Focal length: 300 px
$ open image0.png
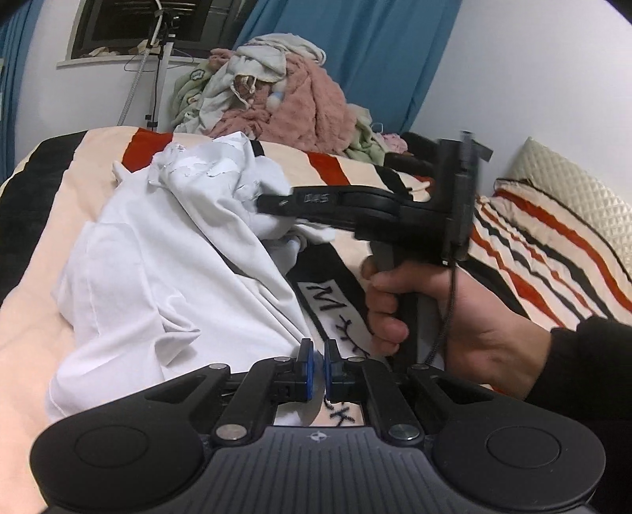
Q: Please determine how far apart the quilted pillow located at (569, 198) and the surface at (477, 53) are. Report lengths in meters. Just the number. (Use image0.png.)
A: 1.230
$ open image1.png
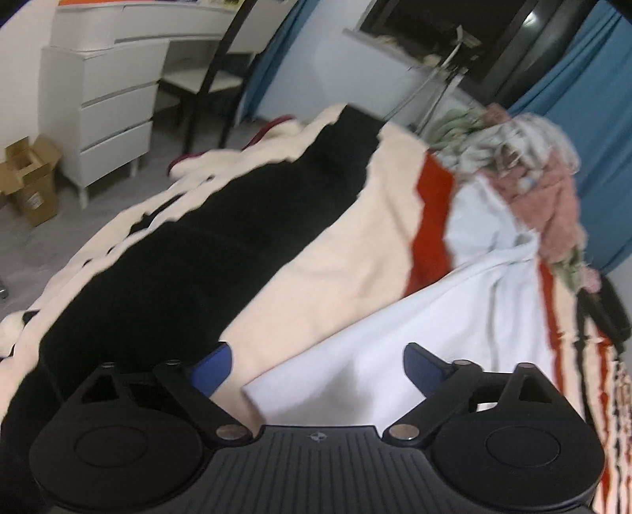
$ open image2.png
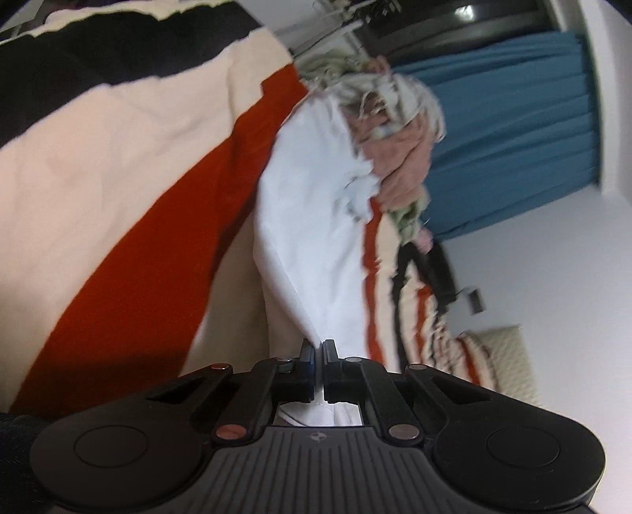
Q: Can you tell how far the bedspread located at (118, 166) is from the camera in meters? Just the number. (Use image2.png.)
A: 0.161
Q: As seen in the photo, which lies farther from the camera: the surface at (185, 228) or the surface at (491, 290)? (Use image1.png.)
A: surface at (491, 290)
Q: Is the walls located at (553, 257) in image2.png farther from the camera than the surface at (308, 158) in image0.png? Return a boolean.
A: True
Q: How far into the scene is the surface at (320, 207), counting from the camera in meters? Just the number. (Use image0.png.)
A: 0.191
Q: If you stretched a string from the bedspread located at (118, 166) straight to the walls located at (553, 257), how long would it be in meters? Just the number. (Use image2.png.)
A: 2.359
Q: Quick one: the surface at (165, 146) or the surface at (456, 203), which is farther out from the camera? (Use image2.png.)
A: surface at (456, 203)
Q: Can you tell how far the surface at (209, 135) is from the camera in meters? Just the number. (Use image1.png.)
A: 1.448
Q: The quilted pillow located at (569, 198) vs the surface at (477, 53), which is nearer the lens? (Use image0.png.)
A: quilted pillow located at (569, 198)
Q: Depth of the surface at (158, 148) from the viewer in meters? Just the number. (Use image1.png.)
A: 1.209
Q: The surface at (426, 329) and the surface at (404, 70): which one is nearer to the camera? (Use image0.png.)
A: surface at (426, 329)
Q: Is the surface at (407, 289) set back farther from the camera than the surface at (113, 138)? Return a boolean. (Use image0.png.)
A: False
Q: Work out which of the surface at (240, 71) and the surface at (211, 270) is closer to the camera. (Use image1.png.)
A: surface at (211, 270)
